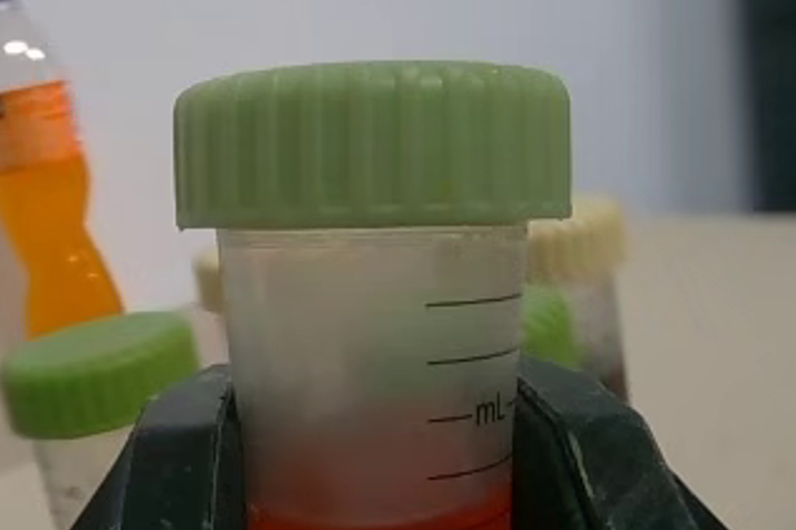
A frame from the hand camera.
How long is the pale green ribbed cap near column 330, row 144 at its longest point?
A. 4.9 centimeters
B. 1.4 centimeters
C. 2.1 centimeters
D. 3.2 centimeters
D
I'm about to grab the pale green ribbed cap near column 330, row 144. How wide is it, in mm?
12 millimeters
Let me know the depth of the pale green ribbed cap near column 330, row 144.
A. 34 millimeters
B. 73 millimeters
B
